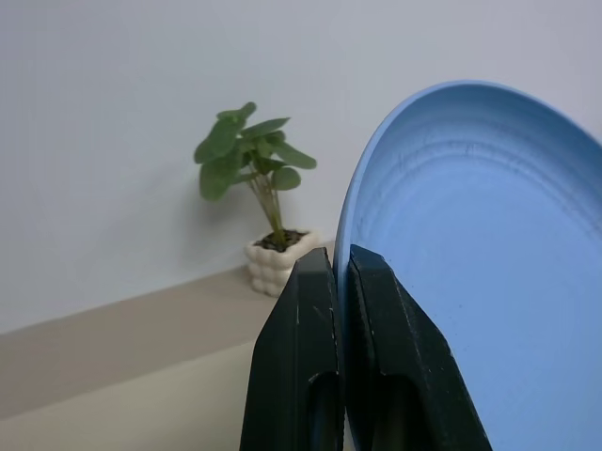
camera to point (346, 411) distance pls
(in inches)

approximately 2.9 in

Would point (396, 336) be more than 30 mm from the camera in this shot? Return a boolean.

true

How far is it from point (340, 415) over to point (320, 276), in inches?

approximately 1.0 in

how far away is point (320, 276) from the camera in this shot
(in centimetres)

approximately 7.8 cm

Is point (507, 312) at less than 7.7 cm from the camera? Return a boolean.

false

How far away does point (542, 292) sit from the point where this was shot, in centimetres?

approximately 15.0 cm

